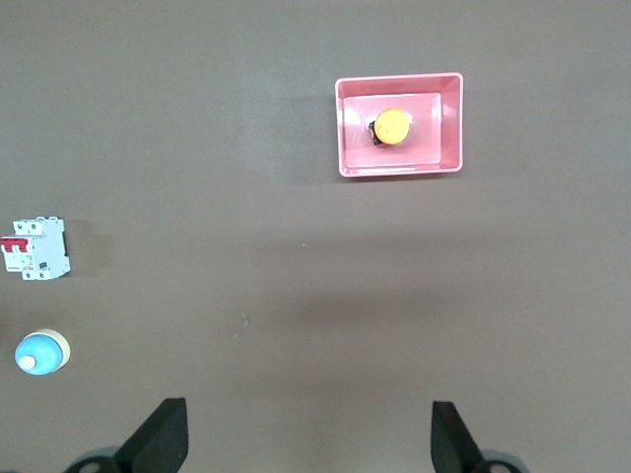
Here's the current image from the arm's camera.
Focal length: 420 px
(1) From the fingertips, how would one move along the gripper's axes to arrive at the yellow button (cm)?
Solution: Head 7.1cm to the right, 17.4cm up and 31.9cm forward.
